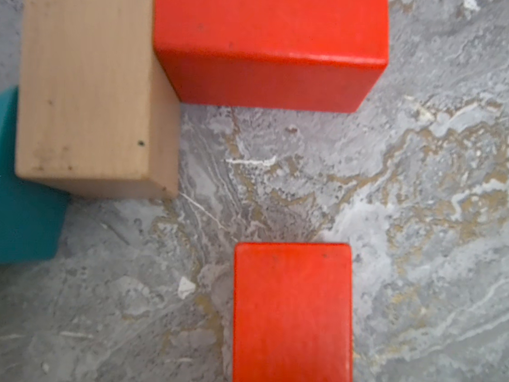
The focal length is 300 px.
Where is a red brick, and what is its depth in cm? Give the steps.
Position in the image: (292, 321)
Opposite edges: (232, 367), (352, 367)
Apparent span = 352 − 232 = 120 px
True span ≈ 3.0 cm
Distance from the camera = focal length × true span / apparent span = 300 × 3.0 / 120 = 7.5 cm
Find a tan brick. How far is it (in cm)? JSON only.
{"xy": [88, 72], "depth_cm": 7.1}
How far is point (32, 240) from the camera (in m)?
0.083
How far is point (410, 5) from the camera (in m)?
0.111
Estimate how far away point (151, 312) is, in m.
0.096
